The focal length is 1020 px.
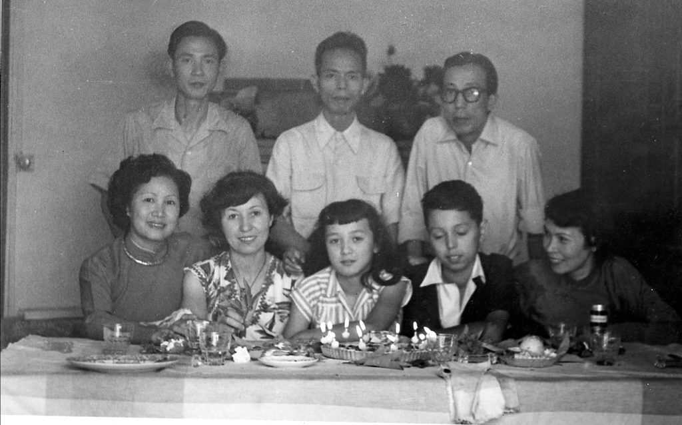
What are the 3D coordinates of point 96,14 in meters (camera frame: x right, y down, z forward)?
(-1.45, -1.18, 6.07)

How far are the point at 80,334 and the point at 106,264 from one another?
0.44 meters

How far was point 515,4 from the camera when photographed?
20.0 feet

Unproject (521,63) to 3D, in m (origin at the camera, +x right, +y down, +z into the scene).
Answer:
(1.08, -0.89, 6.11)

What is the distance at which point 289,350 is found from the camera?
18.0 ft

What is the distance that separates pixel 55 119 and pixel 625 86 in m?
3.40

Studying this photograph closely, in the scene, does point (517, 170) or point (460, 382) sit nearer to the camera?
point (460, 382)

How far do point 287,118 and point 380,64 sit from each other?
0.64 meters

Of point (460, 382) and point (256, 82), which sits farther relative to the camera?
point (256, 82)

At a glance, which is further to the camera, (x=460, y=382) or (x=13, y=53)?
(x=13, y=53)

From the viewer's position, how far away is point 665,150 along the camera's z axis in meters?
6.11

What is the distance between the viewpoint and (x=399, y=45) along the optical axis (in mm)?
6066

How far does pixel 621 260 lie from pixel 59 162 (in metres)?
3.39

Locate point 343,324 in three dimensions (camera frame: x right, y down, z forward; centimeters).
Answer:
(1, 66, 600)

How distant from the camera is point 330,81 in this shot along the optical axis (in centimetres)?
611

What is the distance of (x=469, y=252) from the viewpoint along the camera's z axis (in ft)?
20.1

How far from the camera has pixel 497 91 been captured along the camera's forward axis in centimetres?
614

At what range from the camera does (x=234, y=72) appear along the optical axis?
6.10 metres

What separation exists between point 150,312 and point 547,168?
2517 mm

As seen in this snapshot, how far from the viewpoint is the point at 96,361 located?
16.9ft

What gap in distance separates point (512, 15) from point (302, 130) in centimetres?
143
